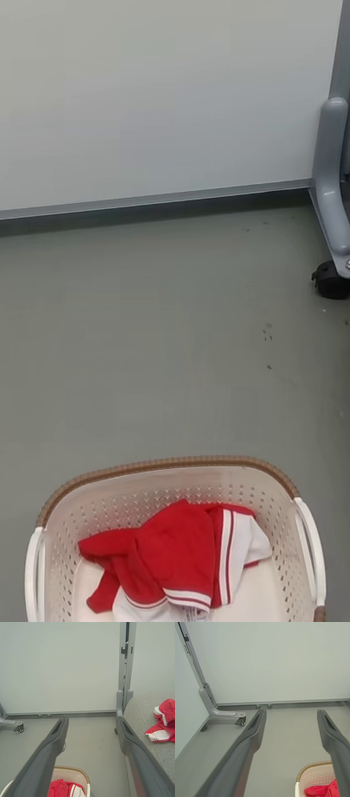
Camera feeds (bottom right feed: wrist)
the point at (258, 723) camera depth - 9.2 cm
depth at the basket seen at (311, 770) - 41.0 cm
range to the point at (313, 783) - 44.1 cm
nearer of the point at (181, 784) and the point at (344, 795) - the point at (344, 795)
